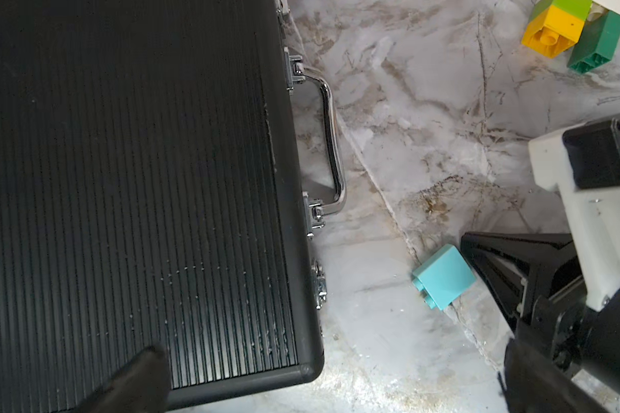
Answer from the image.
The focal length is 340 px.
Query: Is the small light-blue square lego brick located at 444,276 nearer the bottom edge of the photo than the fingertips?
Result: no
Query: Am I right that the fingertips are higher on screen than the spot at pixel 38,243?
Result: no
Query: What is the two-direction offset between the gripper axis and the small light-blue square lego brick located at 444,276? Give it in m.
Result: 0.087 right, then 0.106 down
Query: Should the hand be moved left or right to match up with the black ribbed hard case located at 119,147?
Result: left
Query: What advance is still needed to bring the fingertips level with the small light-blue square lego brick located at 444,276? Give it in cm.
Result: 14.3
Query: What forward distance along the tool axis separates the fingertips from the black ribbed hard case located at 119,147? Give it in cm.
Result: 13.2
